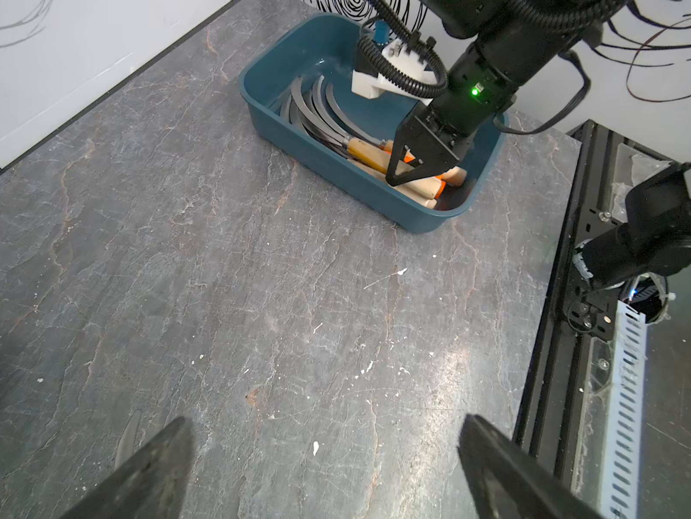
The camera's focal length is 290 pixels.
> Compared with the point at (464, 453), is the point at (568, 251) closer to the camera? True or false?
False
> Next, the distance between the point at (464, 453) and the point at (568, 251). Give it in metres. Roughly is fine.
Approximately 0.46 metres
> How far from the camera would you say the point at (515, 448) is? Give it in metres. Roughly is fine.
Approximately 0.08 metres
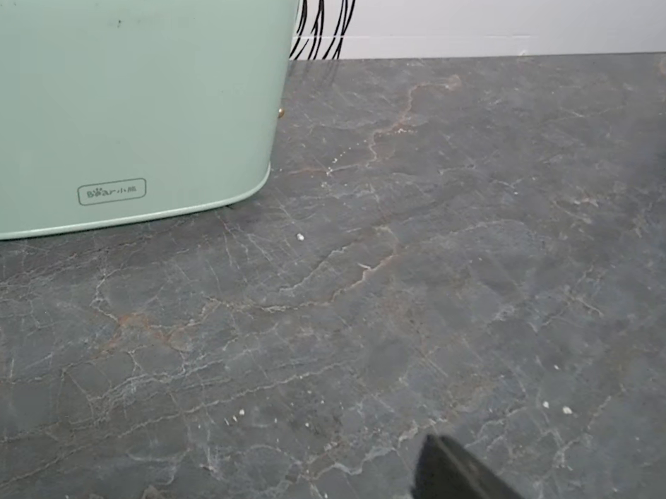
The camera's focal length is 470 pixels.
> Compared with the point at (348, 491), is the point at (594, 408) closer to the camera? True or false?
False
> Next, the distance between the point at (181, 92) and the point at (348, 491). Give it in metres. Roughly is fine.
Approximately 0.19 metres
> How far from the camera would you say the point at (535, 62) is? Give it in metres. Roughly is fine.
Approximately 0.60 metres
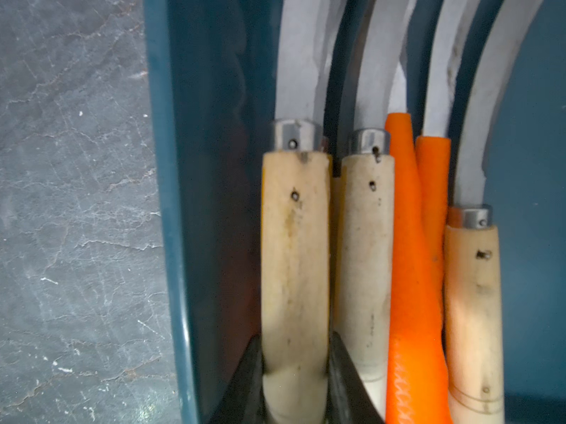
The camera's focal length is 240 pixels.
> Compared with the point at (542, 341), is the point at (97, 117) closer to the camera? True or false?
False
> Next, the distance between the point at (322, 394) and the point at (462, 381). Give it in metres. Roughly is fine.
Approximately 0.08 metres
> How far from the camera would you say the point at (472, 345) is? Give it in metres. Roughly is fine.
Approximately 0.10 metres
